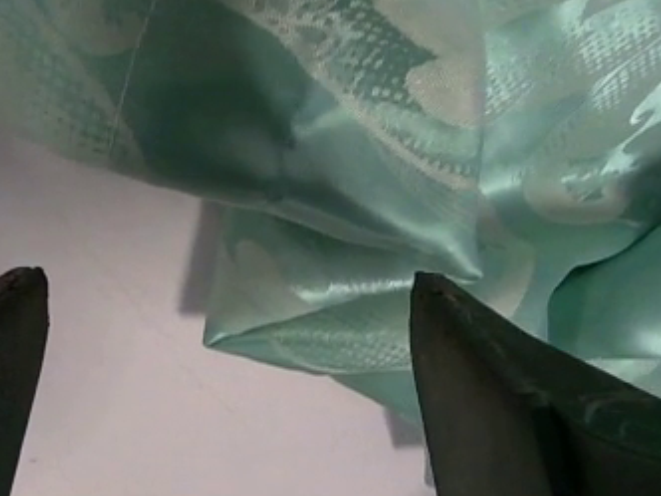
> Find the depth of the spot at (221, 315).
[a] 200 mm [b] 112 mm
a
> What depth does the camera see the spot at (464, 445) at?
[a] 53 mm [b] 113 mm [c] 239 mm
b
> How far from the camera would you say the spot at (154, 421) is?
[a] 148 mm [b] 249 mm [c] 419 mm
b
